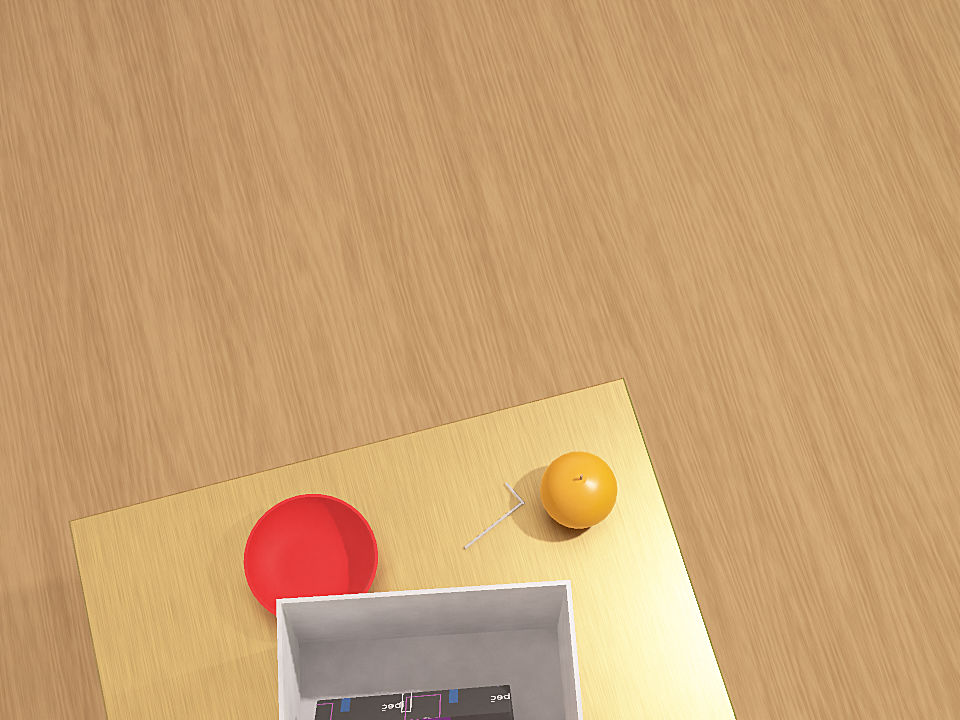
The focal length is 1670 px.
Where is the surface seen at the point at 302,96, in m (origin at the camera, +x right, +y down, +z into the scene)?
(-0.310, -0.460, 2.922)

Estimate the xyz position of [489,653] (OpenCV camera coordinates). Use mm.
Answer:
(9, 285, 1624)

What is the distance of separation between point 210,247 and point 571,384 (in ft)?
2.132

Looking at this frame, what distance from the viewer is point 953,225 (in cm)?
283.4

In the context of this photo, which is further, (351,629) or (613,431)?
(613,431)

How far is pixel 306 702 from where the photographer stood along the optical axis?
1605 mm

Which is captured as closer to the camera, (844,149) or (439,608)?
(439,608)

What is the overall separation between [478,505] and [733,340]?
1162 mm

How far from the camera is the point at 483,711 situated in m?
1.493

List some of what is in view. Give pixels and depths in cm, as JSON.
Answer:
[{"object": "hex key", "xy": [500, 519], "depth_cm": 167.4}]

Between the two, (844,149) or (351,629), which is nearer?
(351,629)

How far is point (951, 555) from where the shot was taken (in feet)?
8.587

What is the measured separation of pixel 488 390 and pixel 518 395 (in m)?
0.049

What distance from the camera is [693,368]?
8.968 ft

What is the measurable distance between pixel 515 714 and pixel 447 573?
0.154 metres

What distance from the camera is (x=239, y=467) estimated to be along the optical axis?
2666mm

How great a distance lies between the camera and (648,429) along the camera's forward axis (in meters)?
2.693

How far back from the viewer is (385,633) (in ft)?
5.272
